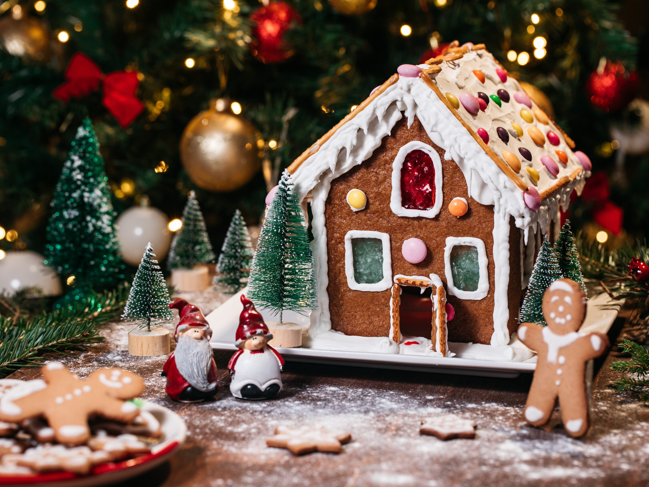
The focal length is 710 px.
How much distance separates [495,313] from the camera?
165 centimetres

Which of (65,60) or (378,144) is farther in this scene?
(65,60)

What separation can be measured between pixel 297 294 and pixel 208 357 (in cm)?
32

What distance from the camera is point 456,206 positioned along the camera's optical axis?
1636mm

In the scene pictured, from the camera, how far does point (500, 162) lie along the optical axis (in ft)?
5.09

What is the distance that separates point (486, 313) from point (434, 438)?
461 millimetres

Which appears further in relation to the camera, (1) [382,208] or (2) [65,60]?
(2) [65,60]

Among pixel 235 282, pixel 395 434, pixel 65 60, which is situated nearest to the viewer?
pixel 395 434

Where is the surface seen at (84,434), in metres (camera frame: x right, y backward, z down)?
(-0.37, -1.09, 0.30)

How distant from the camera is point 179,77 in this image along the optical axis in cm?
272

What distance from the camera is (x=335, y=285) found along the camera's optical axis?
1.77m

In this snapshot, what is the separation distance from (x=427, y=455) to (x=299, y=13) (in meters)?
1.73

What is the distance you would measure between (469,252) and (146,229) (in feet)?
4.18

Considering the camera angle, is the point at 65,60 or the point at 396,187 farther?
the point at 65,60

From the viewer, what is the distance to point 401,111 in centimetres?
165

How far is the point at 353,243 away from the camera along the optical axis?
1746mm

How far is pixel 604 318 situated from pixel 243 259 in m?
1.06

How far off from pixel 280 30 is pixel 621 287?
134 centimetres

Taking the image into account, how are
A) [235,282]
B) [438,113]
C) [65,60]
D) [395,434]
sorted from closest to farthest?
[395,434], [438,113], [235,282], [65,60]

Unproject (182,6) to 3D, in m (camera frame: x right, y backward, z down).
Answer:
(-0.49, -2.44, -0.82)

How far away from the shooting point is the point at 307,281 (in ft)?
5.60

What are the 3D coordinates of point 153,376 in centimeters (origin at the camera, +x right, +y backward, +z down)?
(-39, -160, 30)

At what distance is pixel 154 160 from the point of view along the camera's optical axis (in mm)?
2748
